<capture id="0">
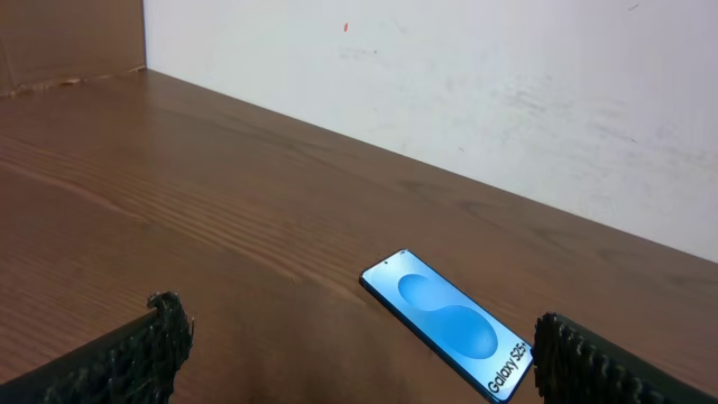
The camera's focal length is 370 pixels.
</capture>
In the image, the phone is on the right.
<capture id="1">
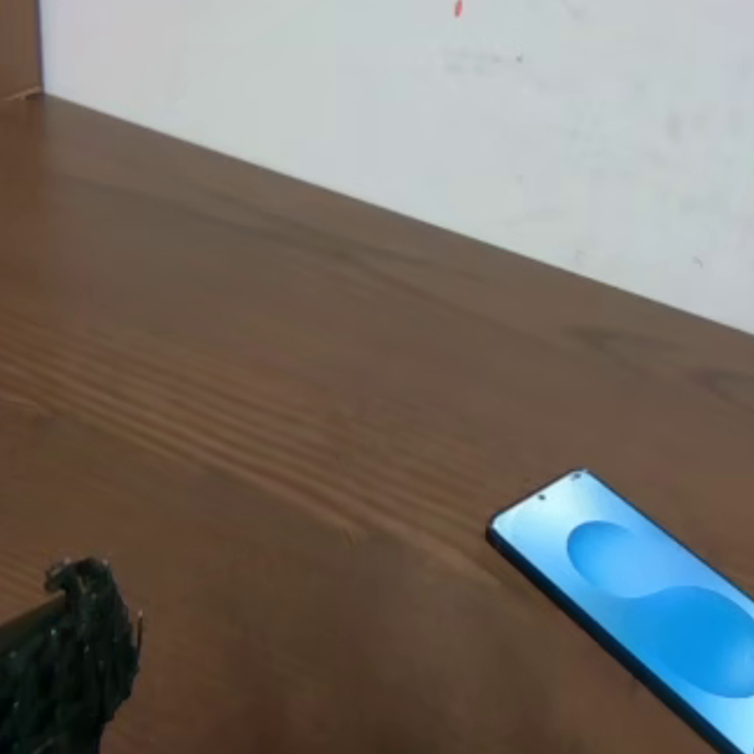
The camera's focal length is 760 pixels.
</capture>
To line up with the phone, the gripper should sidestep right.
